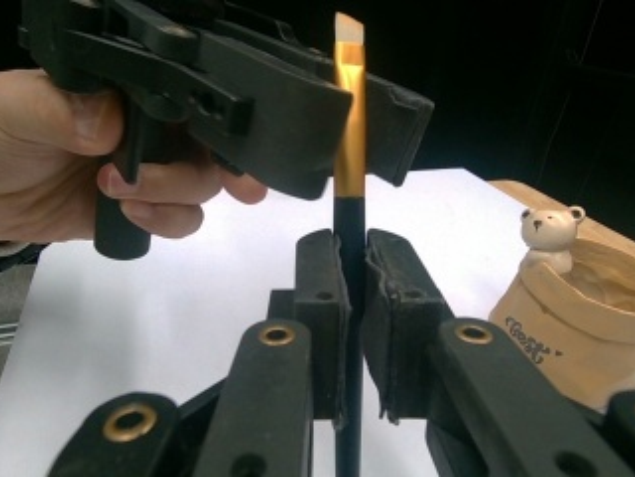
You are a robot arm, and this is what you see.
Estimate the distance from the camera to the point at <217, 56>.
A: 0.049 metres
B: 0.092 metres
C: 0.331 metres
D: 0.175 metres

B: 0.092 metres

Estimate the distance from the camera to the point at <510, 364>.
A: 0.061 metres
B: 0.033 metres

A: 0.061 metres

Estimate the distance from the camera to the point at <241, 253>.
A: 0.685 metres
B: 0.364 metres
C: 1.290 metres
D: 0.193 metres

B: 0.364 metres

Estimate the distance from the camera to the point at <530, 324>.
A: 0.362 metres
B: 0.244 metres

B: 0.244 metres

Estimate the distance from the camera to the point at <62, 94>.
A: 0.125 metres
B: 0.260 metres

A: 0.125 metres

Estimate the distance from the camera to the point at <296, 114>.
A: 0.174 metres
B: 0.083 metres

B: 0.083 metres

